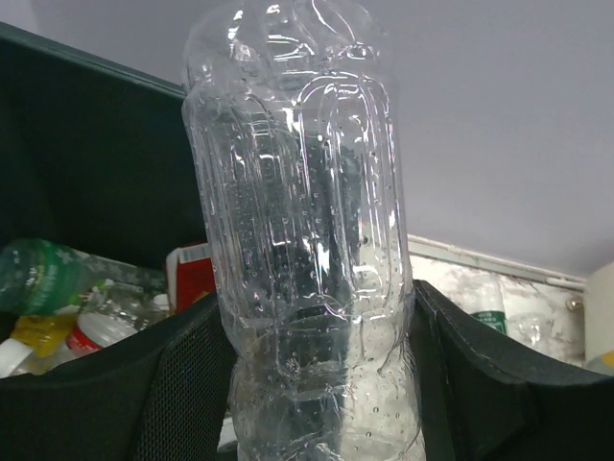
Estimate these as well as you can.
[request] Is the green-label bottle located at (x=36, y=274) or is the point at (x=384, y=413) the farther one from the camera?
1: the point at (x=384, y=413)
2: the green-label bottle located at (x=36, y=274)
[reply] 2
[request] Is the point at (x=129, y=384) or is the white cap located at (x=2, y=357) the farther one from the camera?
1: the point at (x=129, y=384)
2: the white cap located at (x=2, y=357)
[reply] 2
[request] Is the point at (x=493, y=320) or is the point at (x=419, y=308) the farther one from the camera?
1: the point at (x=419, y=308)
2: the point at (x=493, y=320)
[reply] 2
[request] Is the point at (x=344, y=254) or is the point at (x=493, y=168) the farther one from the camera?
1: the point at (x=344, y=254)
2: the point at (x=493, y=168)
[reply] 2
[request] What's the depth to the point at (x=244, y=82)?
1: 9 inches
2: 38 inches
3: 5 inches
4: 19 inches
[reply] 3
[request] Work out how far the white cap located at (x=2, y=357) is from the point at (x=419, y=308).
1: 12 inches
2: 19 inches
3: 8 inches
[reply] 1
